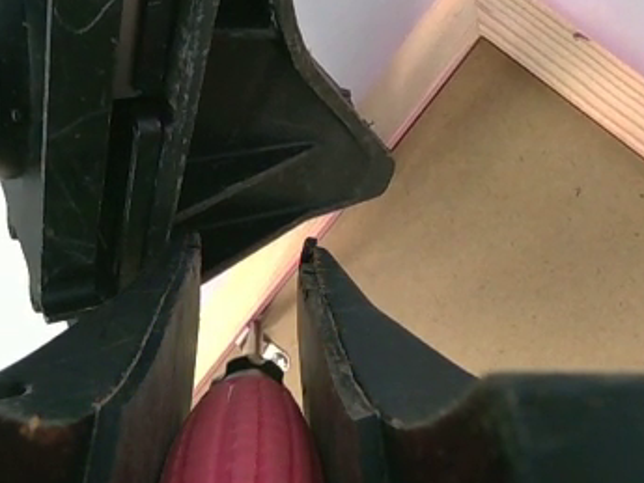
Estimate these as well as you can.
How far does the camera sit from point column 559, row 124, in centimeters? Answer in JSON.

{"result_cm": 19.2}

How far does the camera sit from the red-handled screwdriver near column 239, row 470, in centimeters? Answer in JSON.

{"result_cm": 8.9}

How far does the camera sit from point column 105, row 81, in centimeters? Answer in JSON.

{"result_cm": 10.3}

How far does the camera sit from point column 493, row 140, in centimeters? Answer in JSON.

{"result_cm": 20.0}

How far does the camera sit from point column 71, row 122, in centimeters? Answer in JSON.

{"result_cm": 10.5}

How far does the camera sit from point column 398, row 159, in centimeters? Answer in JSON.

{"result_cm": 21.0}

